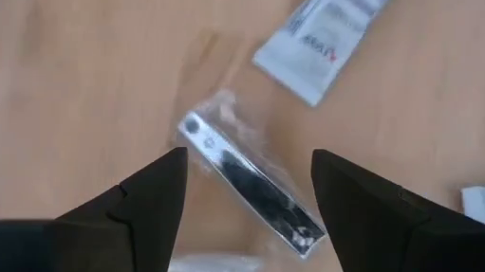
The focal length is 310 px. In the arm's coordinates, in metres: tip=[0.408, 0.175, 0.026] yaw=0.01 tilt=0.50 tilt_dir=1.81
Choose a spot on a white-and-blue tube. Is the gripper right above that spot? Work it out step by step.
White-and-blue tube: pixel (344, 20)
Going straight down, the gripper lands at: (259, 156)
Error right in the picture ≈ 0.039 m
Error up in the picture ≈ 0.060 m
Picture right, in the arm's axes = (cos(yaw), sin(yaw)) = (cos(0.01), sin(0.01)) = (1.000, 0.010)
Picture up, in the arm's axes = (-sin(yaw), cos(yaw)) = (-0.010, 1.000)
Move = error right × picture right + error up × picture up = 0.039 × (1.000, 0.010) + 0.060 × (-0.010, 1.000) = (0.038, 0.060) m
Goal = tip + move = (0.408, 0.175) + (0.038, 0.060) = (0.446, 0.235) m
Distance to move = √(0.038² + 0.060²) = 0.071 m
Lined up (within 0.02 m)? 0.071 ≥ 0.02, so no
